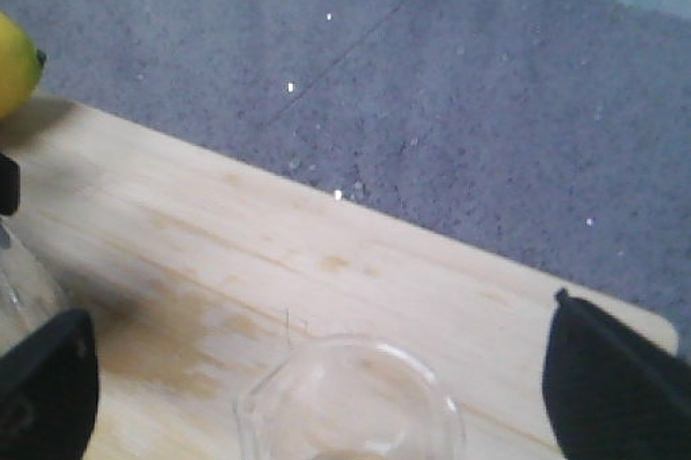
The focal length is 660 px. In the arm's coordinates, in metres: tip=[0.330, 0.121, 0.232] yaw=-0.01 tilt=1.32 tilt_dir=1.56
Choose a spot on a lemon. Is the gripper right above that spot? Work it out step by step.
Lemon: pixel (14, 62)
Spot straight below the gripper: below the image
Offset right in the image ≈ -0.141 m
Offset up in the image ≈ 0.203 m
Image right, in the arm's axes = (cos(yaw), sin(yaw)) = (cos(-0.01), sin(-0.01)) = (1.000, -0.010)
Image up, in the arm's axes = (-sin(yaw), cos(yaw)) = (0.010, 1.000)
Move = offset right * image right + offset up * image up = -0.141 * (1.000, -0.010) + 0.203 * (0.010, 1.000) = (-0.139, 0.204) m
Goal = tip + move = (0.330, 0.121) + (-0.139, 0.204) = (0.191, 0.325) m
Length of the move = sqrt((-0.139)^2 + 0.204^2) = 0.247 m
Lined up (within 0.02 m)? 0.247 >= 0.02, so no
